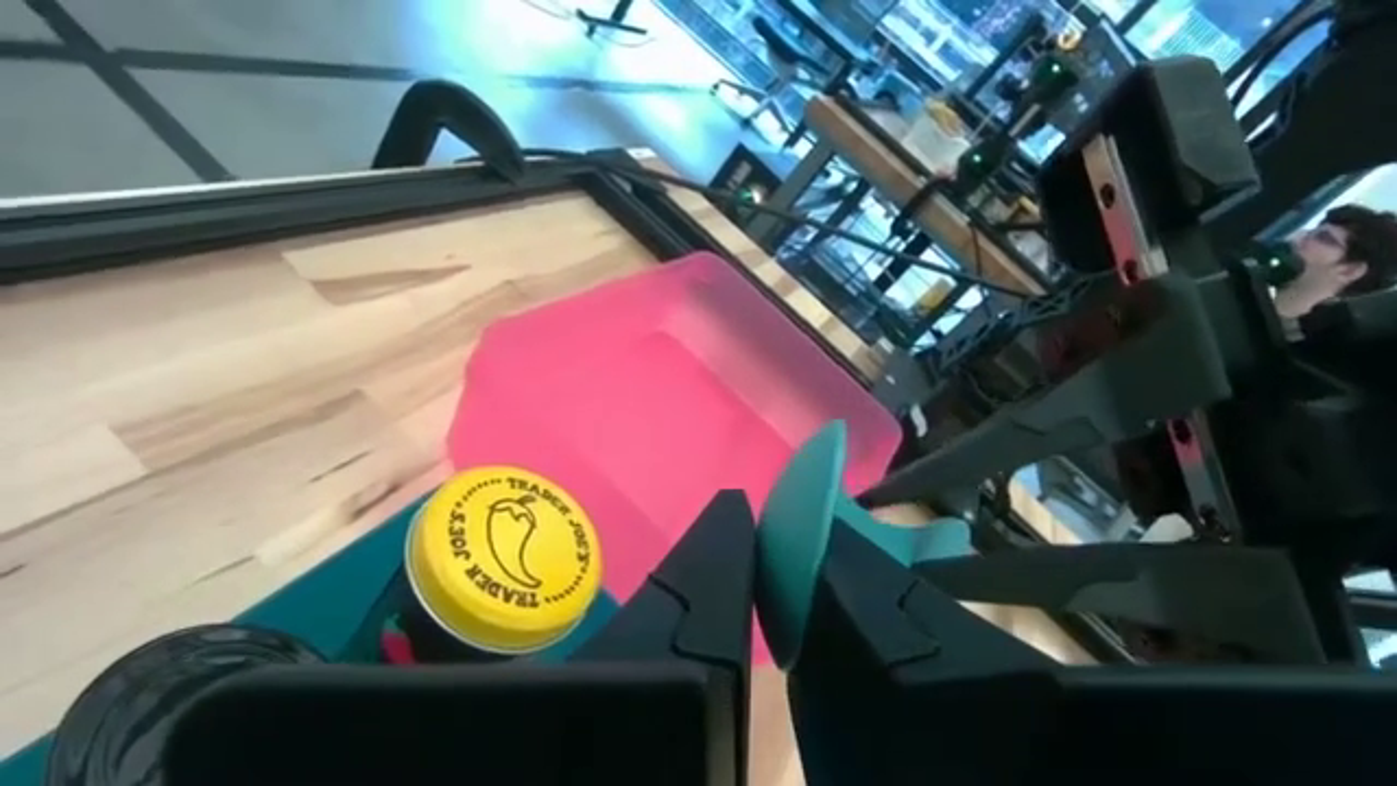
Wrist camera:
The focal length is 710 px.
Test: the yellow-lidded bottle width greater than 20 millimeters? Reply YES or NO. YES.
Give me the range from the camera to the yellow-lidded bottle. Approximately 176 millimeters.
